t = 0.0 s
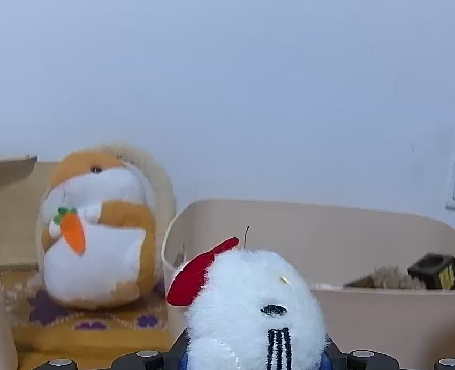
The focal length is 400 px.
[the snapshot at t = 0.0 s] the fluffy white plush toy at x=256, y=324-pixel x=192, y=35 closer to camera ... The fluffy white plush toy at x=256, y=324
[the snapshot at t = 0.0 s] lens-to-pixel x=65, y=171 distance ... 39.5 centimeters
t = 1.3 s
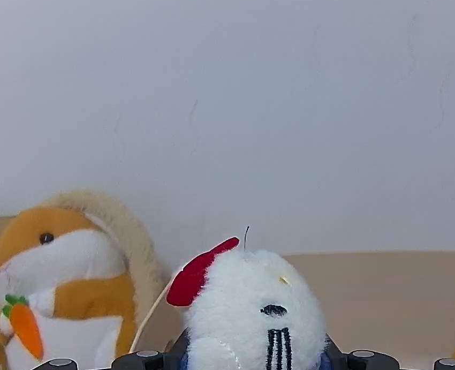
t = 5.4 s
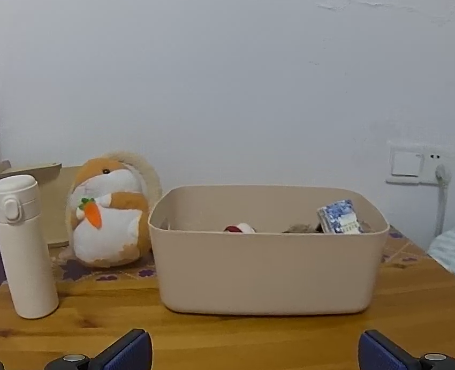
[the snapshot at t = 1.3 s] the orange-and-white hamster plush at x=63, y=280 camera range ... 27.0 centimeters
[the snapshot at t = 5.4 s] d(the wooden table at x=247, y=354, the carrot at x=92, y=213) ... 31.2 centimeters
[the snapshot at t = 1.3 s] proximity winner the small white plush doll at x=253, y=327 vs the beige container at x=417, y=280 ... The small white plush doll
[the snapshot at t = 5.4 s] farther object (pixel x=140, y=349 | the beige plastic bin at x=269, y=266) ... The beige plastic bin at x=269, y=266
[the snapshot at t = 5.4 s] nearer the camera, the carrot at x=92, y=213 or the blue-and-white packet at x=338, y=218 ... The blue-and-white packet
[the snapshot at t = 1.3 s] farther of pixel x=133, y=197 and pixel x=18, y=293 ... Pixel x=133, y=197
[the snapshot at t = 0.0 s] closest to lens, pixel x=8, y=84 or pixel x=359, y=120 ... Pixel x=8, y=84
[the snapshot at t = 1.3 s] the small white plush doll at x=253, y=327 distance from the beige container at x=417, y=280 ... 23.4 centimeters
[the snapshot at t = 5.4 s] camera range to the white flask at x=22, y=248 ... 44.2 centimeters
